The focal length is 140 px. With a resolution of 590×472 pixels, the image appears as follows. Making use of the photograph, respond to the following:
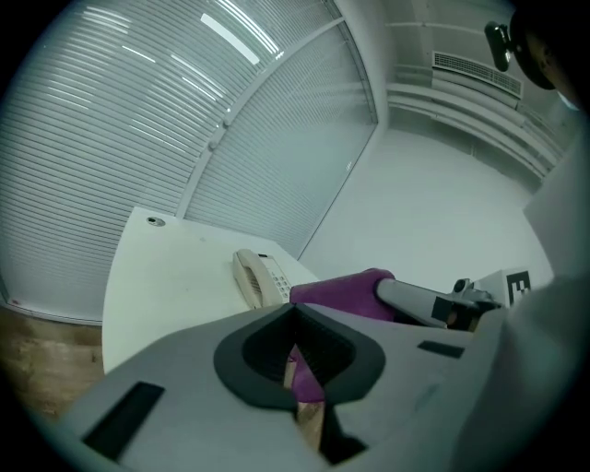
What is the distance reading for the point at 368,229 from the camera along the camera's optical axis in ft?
3.762

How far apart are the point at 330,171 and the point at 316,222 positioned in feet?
1.565

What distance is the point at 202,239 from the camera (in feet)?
1.509

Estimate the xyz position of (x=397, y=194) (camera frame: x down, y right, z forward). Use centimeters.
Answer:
(-36.6, 90.6, 107.7)

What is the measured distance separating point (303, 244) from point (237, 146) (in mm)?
1000

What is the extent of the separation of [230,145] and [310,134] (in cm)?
49.2

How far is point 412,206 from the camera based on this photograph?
3.299ft

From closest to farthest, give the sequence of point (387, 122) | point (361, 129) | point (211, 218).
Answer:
point (211, 218), point (361, 129), point (387, 122)

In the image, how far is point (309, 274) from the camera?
792mm

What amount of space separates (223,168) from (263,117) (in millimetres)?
297

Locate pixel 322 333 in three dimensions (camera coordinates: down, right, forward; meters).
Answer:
(0.057, 0.014, 0.070)

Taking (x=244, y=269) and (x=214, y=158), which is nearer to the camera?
(x=244, y=269)

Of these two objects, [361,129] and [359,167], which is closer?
[361,129]

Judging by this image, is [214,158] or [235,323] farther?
[214,158]

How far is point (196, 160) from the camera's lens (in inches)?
17.07

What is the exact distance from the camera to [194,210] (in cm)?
53.0

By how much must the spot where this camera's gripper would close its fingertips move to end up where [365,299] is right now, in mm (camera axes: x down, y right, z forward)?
(13, 62, 18)

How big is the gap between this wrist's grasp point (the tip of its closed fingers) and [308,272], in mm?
720

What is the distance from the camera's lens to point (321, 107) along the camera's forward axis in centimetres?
66.6

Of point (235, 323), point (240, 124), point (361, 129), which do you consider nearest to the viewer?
point (235, 323)

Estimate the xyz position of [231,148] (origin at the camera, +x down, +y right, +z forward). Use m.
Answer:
(-0.373, -0.283, 0.511)

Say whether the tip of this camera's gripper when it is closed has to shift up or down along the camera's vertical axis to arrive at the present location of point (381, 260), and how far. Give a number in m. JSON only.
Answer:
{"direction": "down", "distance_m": 0.159}

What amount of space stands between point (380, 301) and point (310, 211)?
1044 millimetres

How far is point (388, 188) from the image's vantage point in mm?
1122

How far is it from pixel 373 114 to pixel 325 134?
0.805 meters

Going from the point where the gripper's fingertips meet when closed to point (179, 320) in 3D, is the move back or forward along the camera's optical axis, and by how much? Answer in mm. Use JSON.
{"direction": "forward", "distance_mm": 62}

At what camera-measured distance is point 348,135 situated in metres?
0.966
